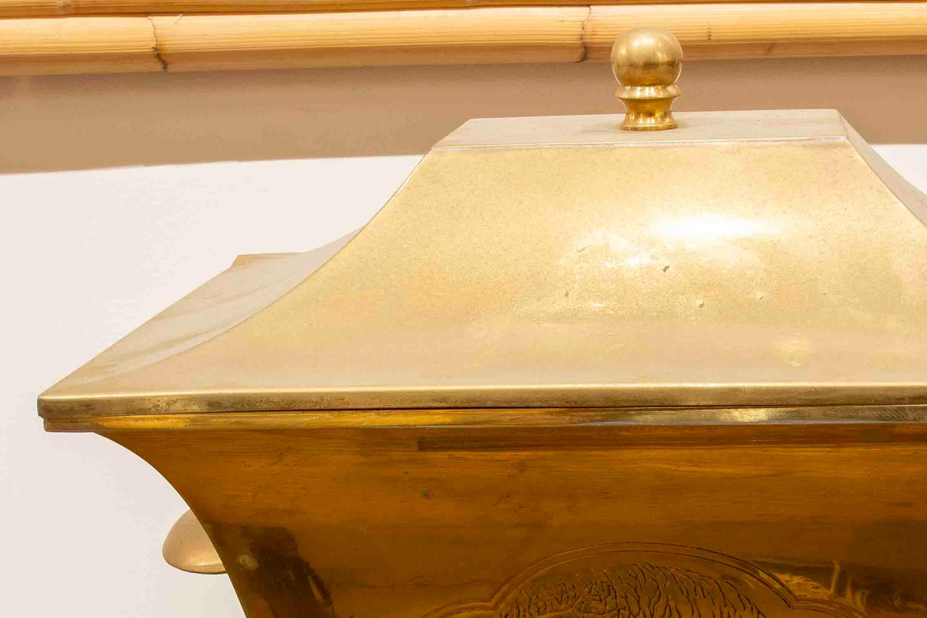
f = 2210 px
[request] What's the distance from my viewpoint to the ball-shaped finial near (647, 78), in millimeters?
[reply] 746 millimeters
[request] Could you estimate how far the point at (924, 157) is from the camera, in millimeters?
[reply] 1070 millimeters
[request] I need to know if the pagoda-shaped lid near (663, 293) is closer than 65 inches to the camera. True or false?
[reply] true
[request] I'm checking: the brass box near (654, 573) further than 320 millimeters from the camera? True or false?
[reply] true
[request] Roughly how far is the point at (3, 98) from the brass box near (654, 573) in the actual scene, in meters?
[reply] 0.533 meters
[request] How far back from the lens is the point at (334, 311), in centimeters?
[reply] 70.4 centimeters
